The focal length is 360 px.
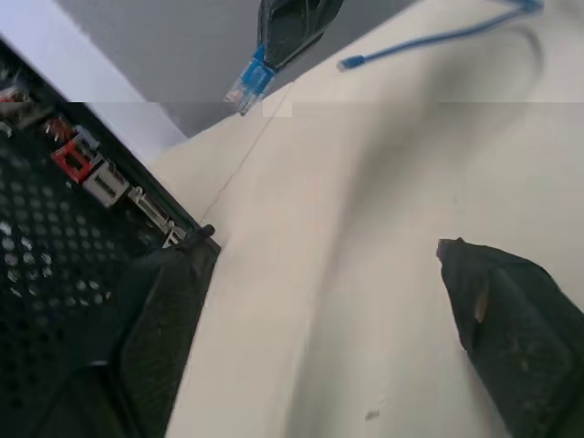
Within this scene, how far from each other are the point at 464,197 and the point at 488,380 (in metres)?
0.12

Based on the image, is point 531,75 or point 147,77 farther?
point 147,77

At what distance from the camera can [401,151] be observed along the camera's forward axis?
0.24 metres

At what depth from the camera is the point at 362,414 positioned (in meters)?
0.13

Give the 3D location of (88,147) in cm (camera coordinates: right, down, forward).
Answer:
(-12.6, -4.6, 22.1)

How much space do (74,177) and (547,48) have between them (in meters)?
0.30

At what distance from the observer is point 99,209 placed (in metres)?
0.21

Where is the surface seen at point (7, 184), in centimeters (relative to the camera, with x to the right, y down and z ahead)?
(-13.7, -1.8, 17.1)

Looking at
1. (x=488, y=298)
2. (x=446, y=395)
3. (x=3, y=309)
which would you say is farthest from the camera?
(x=3, y=309)

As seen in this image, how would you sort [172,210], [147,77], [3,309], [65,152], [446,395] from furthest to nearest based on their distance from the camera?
[147,77], [172,210], [65,152], [3,309], [446,395]

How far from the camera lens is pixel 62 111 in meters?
0.21

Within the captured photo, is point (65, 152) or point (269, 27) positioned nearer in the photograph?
point (269, 27)

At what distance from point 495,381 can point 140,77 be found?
905 mm

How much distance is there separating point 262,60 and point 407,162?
130 millimetres

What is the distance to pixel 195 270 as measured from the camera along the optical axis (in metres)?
0.09

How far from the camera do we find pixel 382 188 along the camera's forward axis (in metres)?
0.22

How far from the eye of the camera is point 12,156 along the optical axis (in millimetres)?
179

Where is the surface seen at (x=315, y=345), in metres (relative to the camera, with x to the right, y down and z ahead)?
(0.010, 0.057, 0.165)

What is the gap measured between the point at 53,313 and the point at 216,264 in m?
0.13

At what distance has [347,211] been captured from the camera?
22.7 cm

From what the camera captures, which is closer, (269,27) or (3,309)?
(269,27)

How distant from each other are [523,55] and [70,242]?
0.30m

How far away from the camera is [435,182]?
0.646 ft
